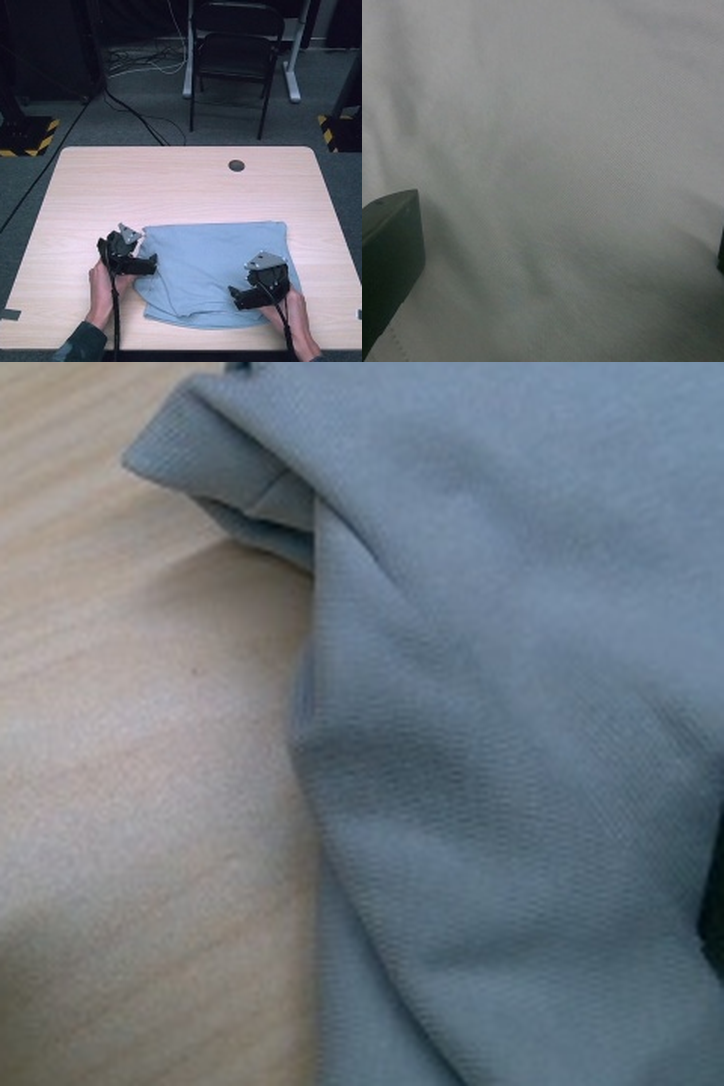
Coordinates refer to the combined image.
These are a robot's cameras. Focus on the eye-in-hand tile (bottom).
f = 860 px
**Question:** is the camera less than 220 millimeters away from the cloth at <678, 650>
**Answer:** Yep.

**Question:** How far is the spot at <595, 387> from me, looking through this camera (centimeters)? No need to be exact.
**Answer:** ~12 centimeters.

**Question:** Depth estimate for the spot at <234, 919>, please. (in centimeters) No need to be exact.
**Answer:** ~11 centimeters.

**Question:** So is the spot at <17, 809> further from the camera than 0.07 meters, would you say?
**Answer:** Yep.

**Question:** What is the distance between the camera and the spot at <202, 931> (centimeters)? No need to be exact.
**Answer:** ~10 centimeters.

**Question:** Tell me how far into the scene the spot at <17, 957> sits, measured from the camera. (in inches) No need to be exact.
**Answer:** ~4 inches.

